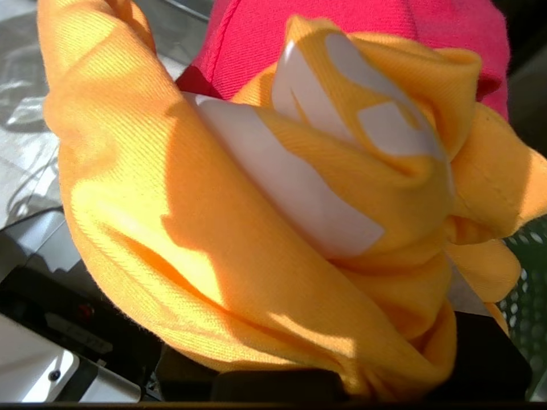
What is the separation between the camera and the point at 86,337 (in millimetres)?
569

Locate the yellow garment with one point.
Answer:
[151,228]

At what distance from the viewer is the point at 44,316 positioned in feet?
1.91

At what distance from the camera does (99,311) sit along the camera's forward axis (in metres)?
0.58

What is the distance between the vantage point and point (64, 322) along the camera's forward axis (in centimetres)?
57.7

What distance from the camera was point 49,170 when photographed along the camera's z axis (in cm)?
87.6
